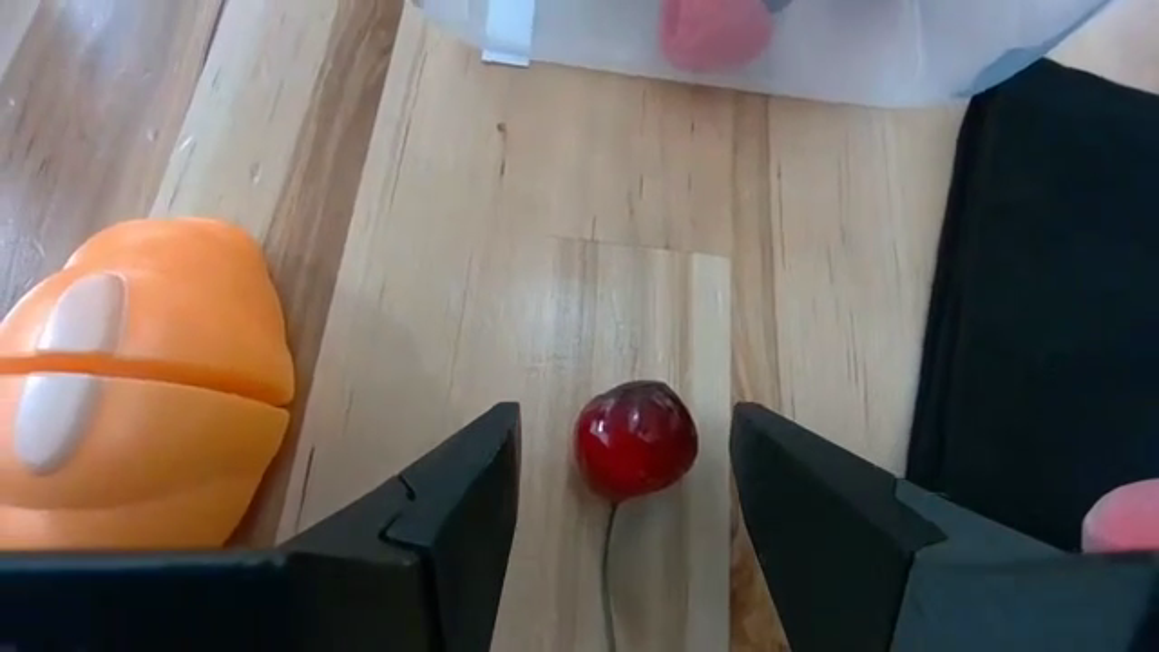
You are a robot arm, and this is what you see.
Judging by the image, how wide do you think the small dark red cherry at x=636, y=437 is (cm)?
2.3 centimeters
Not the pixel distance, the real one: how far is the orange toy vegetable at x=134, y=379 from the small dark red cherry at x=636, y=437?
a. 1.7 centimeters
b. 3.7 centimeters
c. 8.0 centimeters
c. 8.0 centimeters
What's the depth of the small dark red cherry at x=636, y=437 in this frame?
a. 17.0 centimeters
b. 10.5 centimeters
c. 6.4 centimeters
b. 10.5 centimeters
